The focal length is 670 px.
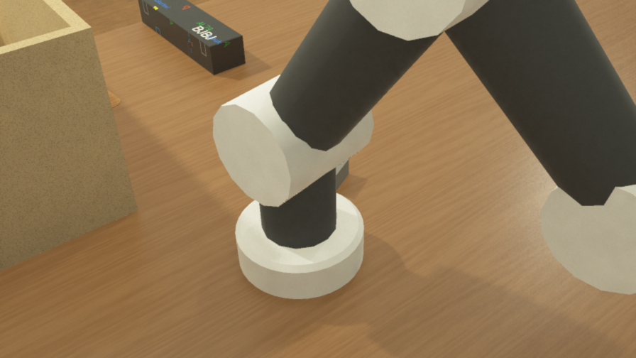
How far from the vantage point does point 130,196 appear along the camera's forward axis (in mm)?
563

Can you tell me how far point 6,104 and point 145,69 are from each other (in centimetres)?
32.2

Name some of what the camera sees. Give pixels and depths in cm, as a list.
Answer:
- box (194,33): 76.2 cm

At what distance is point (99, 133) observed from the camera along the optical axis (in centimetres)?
51.5

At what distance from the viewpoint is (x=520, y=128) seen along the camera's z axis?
0.348 m

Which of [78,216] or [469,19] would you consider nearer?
[469,19]

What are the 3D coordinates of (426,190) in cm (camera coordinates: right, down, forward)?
(9.6, 1.0, 58.7)

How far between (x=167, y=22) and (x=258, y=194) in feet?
1.424

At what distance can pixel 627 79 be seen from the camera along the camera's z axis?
72.6 centimetres

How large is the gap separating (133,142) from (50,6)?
0.602 feet

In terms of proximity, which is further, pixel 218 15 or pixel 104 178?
pixel 218 15

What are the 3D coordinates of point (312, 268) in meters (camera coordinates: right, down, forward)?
(-0.004, 0.063, 0.471)

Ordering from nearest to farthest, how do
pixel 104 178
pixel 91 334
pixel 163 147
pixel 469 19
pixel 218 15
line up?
pixel 469 19
pixel 91 334
pixel 104 178
pixel 163 147
pixel 218 15

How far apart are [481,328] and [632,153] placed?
0.176 m

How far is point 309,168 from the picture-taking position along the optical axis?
0.420 meters

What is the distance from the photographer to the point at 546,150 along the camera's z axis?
13.71 inches

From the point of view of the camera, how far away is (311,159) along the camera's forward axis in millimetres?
420

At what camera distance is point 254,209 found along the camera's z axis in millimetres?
519
